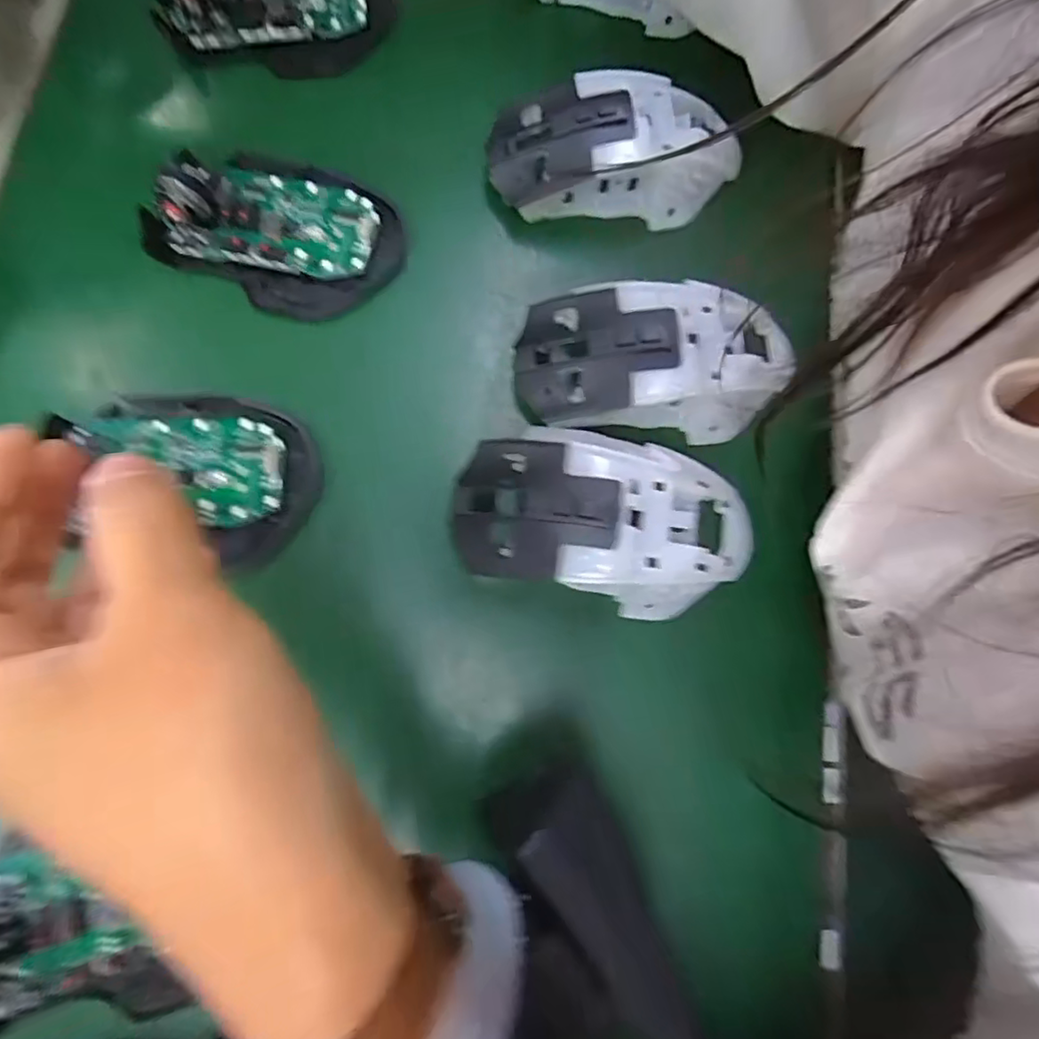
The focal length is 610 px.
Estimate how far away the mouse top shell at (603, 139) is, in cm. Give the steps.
Endpoints: (486, 142), (741, 161)
True span ≈ 11.8 cm
Span in pixels = √((741 - 486)² + (161 - 142)²) = 256 px
Distance = focal length · true span / span in pixels = 610 · 11.8 / 256 = 28.1 cm
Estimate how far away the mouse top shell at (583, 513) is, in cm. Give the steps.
Endpoints: (455, 482), (749, 564)
True span ≈ 11.5 cm
Span in pixels = √((749 - 455)² + (564 - 482)²) = 305 px
Distance = focal length · true span / span in pixels = 610 · 11.5 / 305 = 23.0 cm
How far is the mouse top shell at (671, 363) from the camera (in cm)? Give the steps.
Endpoints: (515, 342), (790, 380)
True span ≈ 11.1 cm
Span in pixels = √((790 - 515)² + (380 - 342)²) = 278 px
Distance = focal length · true span / span in pixels = 610 · 11.1 / 278 = 24.4 cm
